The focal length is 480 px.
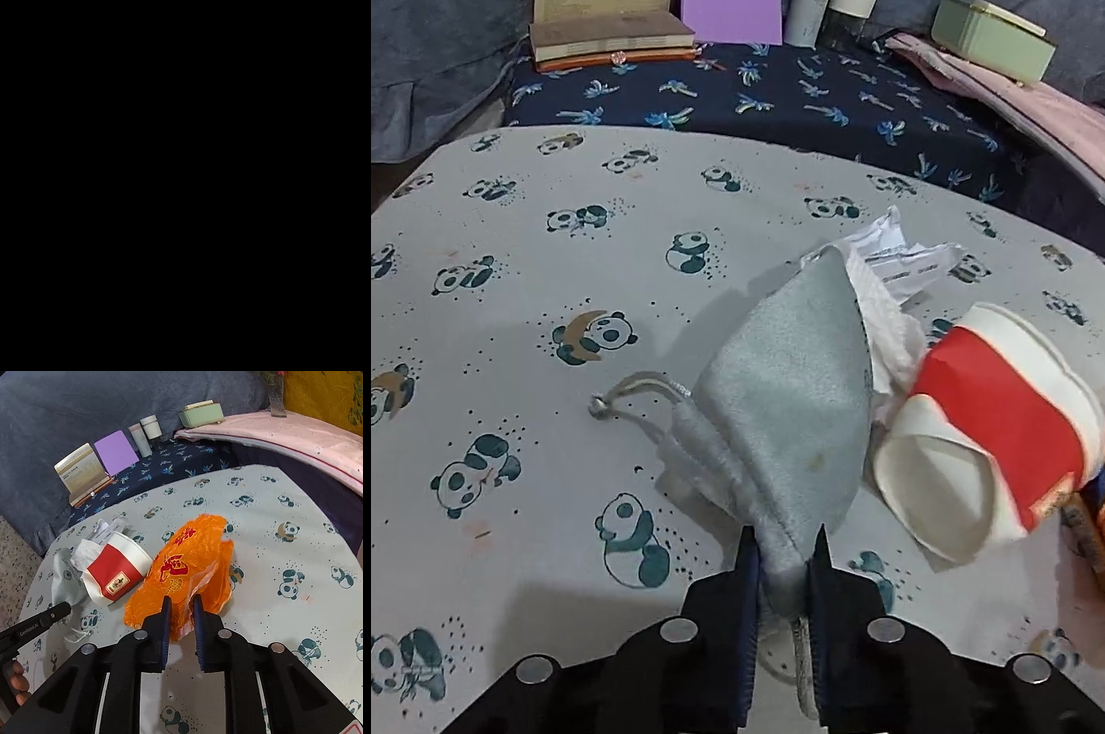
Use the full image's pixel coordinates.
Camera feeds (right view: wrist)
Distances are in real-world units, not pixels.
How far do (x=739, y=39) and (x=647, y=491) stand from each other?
70.9 centimetres

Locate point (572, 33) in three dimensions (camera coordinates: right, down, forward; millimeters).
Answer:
(-221, -431, 473)

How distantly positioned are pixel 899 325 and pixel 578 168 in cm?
23.2

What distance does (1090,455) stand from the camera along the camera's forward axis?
141 millimetres

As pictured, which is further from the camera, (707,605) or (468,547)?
(468,547)

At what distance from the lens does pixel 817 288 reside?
0.408 feet

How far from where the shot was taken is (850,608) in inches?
3.16

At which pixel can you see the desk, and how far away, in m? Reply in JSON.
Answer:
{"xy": [472, 346], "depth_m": 0.186}

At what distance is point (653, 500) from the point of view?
15.4 centimetres

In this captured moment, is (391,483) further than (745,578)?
Yes

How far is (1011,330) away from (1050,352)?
0.061ft

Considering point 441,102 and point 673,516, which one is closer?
point 673,516

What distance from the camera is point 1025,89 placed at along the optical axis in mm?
636

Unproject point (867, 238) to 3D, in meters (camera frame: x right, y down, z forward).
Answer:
(0.054, -0.056, 0.192)

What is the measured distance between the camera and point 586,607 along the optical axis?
0.13 m

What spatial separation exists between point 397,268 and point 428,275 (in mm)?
27

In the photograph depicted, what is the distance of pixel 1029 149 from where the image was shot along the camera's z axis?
57.6 cm

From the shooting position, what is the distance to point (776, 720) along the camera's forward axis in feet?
0.37
